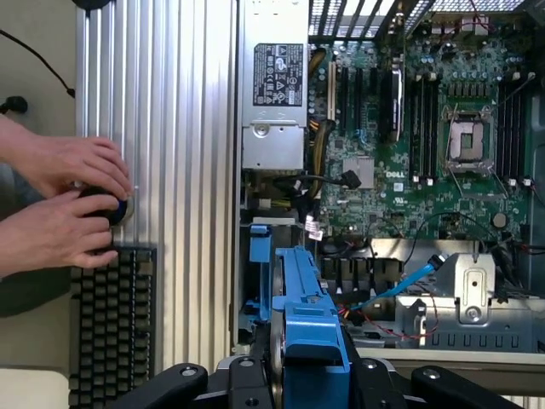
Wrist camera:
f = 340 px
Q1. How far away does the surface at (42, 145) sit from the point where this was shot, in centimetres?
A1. About 44 centimetres from the camera.

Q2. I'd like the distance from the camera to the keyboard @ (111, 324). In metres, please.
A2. The camera is 0.49 metres from the keyboard @ (111, 324).

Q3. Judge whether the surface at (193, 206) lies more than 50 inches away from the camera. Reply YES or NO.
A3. NO

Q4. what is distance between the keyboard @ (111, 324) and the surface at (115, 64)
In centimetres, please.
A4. Just about 40 centimetres.

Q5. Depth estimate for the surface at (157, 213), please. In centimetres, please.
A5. It's about 52 centimetres away.

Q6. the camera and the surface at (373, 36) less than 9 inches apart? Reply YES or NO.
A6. NO

